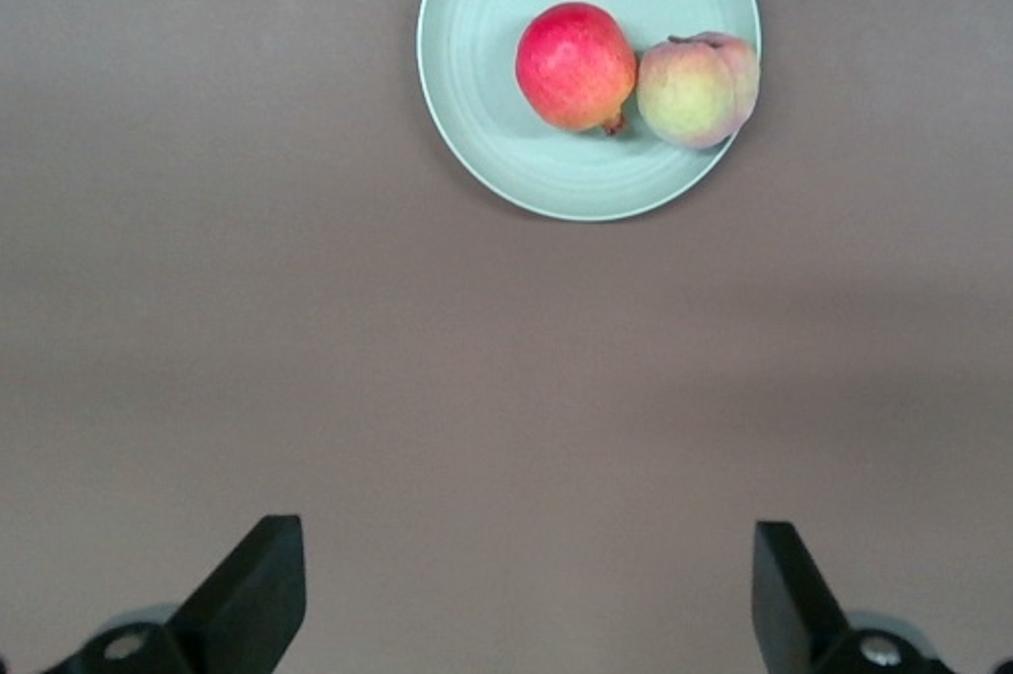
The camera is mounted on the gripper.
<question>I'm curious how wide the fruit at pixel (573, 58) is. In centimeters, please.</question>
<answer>Approximately 7.4cm</answer>
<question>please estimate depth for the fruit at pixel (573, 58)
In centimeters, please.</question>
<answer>Approximately 46.5cm</answer>
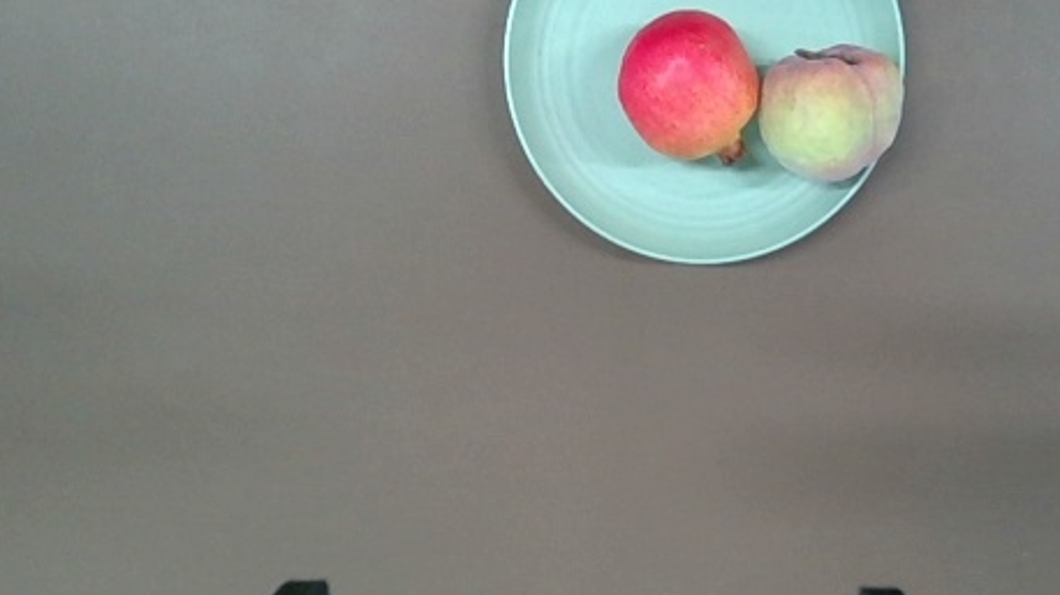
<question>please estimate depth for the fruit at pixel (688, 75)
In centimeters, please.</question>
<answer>Approximately 46.5cm</answer>
